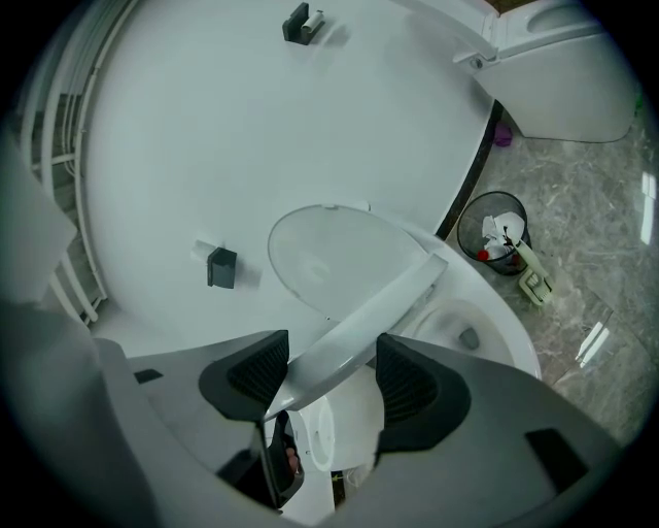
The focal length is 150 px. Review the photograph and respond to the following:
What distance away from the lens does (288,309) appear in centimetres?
90.1

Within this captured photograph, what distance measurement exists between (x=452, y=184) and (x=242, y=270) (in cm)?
116.7

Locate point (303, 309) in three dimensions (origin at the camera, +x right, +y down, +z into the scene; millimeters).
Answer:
(-176, 327, 913)

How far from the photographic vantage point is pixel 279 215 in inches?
25.06

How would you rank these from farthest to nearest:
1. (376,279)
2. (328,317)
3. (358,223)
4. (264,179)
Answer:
(264,179), (328,317), (376,279), (358,223)

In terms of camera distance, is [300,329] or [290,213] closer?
[290,213]

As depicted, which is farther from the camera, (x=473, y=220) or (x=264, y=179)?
(x=473, y=220)

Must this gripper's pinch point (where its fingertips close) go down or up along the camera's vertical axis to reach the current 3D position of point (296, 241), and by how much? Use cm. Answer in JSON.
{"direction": "up", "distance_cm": 9.3}

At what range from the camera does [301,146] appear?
1.704 ft

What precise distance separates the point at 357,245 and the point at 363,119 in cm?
51.9

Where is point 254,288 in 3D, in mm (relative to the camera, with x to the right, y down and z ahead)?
(-428, 176, 801)

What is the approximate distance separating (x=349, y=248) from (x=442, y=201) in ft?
2.074

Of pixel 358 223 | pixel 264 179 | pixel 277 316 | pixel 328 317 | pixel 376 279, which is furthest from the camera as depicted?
pixel 277 316

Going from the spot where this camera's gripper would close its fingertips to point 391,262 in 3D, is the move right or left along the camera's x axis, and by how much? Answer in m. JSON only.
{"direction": "right", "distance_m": 0.170}

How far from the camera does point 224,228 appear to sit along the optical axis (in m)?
0.630

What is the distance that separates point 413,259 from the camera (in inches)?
15.40

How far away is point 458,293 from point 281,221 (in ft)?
1.490

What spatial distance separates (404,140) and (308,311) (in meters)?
1.024

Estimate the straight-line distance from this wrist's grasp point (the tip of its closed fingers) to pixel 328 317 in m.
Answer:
0.426

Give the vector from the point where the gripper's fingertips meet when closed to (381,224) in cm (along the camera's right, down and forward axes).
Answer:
(12.8, -13.2, 25.9)

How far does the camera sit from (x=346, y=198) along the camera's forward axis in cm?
63.2

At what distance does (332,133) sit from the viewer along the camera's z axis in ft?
1.657

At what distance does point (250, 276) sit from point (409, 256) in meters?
0.748

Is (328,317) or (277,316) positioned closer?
(328,317)

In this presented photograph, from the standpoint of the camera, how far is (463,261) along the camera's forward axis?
1.003 feet

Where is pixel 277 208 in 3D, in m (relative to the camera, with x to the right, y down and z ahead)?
(-0.231, -0.202, 0.622)

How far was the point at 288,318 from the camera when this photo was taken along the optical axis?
0.938 meters
